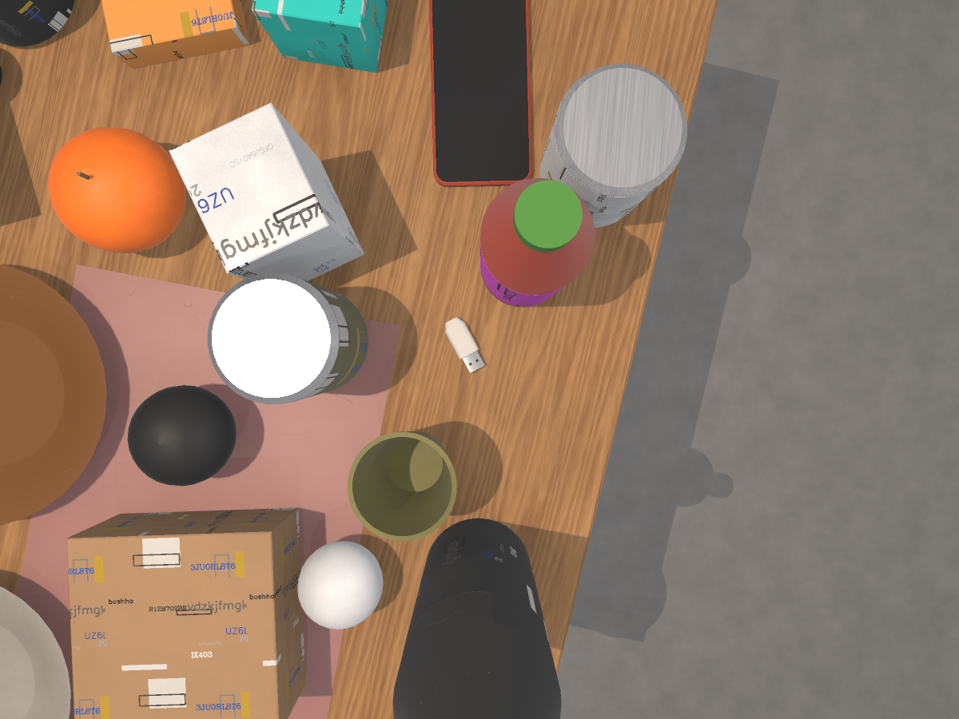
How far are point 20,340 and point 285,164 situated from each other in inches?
10.42

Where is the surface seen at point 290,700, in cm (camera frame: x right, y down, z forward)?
(-12.5, 22.6, 46.1)

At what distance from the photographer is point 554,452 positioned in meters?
0.50

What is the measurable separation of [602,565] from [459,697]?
3.901 ft

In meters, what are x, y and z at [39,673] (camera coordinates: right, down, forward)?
(-0.312, 0.223, 0.493)

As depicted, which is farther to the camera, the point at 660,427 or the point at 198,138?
the point at 660,427

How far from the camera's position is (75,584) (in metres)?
0.43

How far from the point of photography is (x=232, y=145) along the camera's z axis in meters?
0.38

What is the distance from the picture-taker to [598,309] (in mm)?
495

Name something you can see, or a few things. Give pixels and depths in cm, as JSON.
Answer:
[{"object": "cup", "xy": [402, 486], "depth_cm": 49.4}, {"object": "box", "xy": [187, 615], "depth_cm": 43.2}]

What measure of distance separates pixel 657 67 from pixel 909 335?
1175 millimetres

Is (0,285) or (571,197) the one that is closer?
(571,197)

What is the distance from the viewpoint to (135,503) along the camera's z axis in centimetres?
49.7

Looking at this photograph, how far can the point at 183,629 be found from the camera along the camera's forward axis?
1.419 feet

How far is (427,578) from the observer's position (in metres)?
0.41

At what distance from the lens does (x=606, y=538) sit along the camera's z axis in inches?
55.17

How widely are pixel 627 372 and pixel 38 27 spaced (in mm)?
470

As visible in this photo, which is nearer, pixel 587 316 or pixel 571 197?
pixel 571 197
